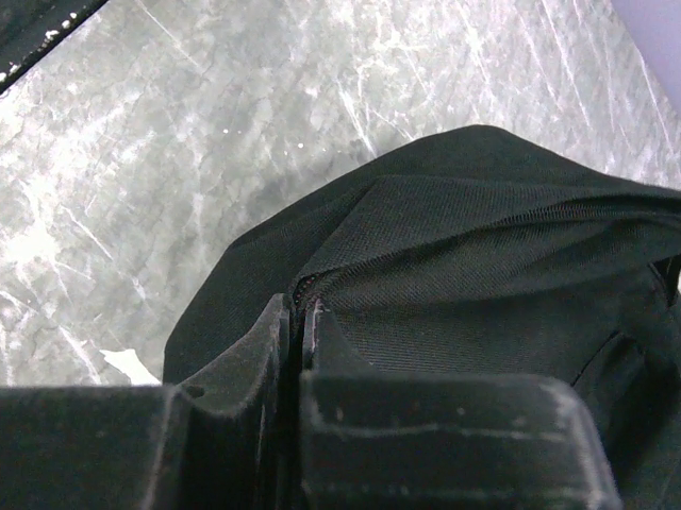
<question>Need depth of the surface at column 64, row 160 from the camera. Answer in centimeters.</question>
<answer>about 20.3 cm</answer>
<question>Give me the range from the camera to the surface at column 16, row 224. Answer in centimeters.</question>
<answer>about 19.1 cm</answer>
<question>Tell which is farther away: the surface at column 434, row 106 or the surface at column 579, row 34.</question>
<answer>the surface at column 579, row 34</answer>
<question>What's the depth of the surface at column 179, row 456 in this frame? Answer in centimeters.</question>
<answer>about 3.6 cm</answer>
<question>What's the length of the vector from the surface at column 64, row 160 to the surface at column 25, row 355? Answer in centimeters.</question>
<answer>about 8.7 cm</answer>
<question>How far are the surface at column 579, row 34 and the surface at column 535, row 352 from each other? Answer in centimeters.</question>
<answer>about 31.8 cm</answer>
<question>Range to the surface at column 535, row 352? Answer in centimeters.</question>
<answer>about 26.7 cm</answer>
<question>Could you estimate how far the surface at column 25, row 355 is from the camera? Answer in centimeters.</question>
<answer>about 19.1 cm</answer>
